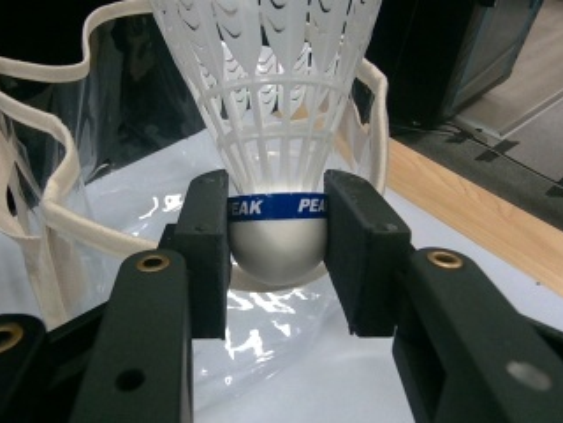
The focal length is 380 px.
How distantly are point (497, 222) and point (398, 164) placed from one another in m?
0.130

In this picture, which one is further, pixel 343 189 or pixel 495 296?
pixel 343 189

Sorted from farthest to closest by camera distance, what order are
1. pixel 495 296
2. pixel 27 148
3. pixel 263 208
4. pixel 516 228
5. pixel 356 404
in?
pixel 516 228
pixel 356 404
pixel 27 148
pixel 263 208
pixel 495 296

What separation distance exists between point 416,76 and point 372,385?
4.838ft

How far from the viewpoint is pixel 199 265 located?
0.077 m

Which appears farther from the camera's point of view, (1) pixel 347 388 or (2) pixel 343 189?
(1) pixel 347 388

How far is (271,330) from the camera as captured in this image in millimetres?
323

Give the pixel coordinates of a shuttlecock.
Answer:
(277, 106)

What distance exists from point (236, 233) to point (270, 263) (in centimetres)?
1.1

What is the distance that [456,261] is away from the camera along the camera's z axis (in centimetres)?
7.7

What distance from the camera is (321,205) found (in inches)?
3.94

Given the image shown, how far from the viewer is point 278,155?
10.2cm

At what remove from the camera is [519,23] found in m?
1.674

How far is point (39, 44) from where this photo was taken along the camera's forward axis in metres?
0.439

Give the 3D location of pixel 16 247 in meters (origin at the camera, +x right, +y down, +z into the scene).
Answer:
(-0.277, 0.038, 0.376)

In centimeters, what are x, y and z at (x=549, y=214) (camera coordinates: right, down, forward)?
(91.1, 0.9, 137.9)

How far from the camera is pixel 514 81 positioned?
1.996 m

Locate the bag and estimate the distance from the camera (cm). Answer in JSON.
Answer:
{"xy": [27, 148], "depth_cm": 23.1}
